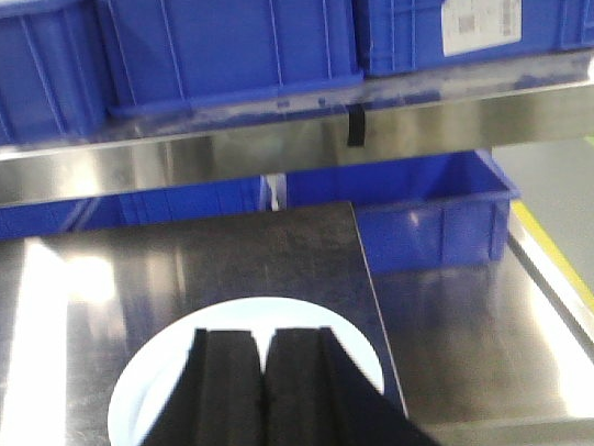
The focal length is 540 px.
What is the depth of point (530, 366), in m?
0.917
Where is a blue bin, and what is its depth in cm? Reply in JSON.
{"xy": [192, 40], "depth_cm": 67.6}
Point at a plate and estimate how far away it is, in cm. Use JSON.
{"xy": [146, 382], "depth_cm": 40.3}
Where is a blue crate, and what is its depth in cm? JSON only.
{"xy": [429, 212], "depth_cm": 112.5}
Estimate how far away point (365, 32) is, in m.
0.700
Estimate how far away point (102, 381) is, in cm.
42.4
